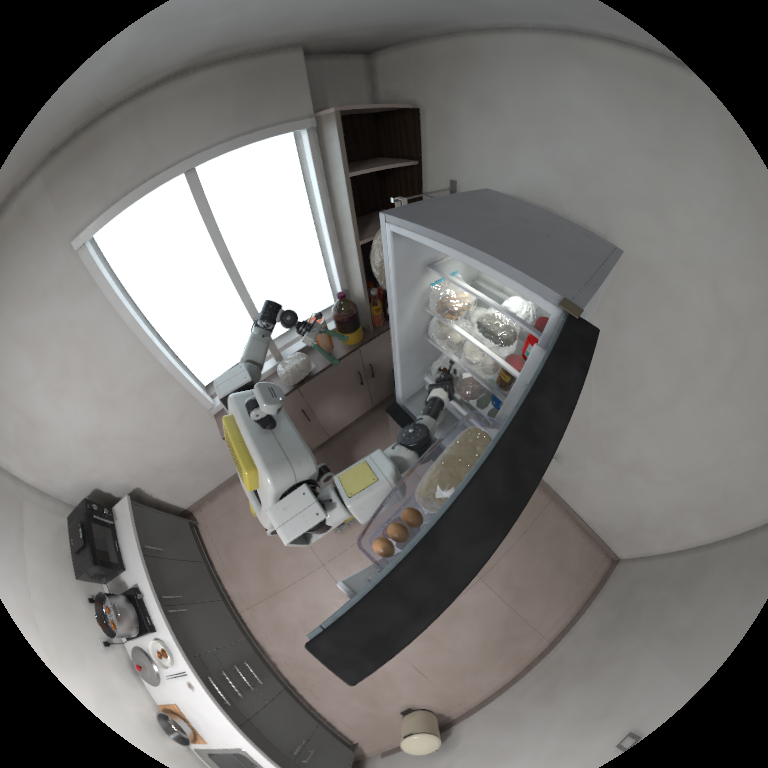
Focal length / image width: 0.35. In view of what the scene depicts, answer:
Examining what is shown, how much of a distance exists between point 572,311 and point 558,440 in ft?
0.80

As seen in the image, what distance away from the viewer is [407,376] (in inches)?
50.03

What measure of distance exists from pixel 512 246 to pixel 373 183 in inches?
49.20

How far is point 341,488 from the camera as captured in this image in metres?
0.68

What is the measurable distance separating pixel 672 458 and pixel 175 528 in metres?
3.16

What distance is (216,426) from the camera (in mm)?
1518

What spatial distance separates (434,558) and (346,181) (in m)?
1.26

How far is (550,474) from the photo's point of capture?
1.60m

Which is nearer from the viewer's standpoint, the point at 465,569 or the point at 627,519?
the point at 465,569

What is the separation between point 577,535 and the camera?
1.46 metres

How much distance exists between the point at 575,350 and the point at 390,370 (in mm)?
1775

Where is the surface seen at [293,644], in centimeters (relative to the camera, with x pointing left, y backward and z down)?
(66.5, -119.0, 191.5)

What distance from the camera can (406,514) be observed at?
53.0cm

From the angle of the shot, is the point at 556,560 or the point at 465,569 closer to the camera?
the point at 465,569

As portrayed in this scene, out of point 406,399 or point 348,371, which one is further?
point 348,371

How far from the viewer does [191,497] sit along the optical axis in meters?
1.72

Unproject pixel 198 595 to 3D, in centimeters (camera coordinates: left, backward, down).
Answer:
(127.3, -108.0, 145.2)

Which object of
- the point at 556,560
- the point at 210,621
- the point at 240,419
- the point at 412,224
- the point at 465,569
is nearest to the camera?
the point at 465,569

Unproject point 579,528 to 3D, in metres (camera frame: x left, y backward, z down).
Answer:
(-1.561, -1.488, 1.154)

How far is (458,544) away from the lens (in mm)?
201

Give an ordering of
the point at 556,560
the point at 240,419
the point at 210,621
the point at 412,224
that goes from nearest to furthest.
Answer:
the point at 412,224 → the point at 240,419 → the point at 210,621 → the point at 556,560

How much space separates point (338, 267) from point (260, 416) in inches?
41.22

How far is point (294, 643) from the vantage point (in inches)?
47.08
